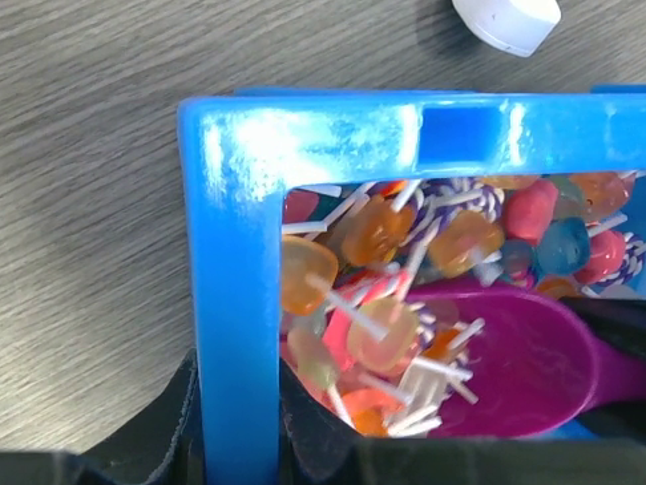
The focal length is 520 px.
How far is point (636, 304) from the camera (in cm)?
17.3
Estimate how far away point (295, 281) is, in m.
0.156
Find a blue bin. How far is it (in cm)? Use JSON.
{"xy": [254, 145], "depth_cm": 7.2}
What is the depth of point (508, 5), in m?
0.165
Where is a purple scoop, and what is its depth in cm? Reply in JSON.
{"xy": [544, 368], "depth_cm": 18.0}
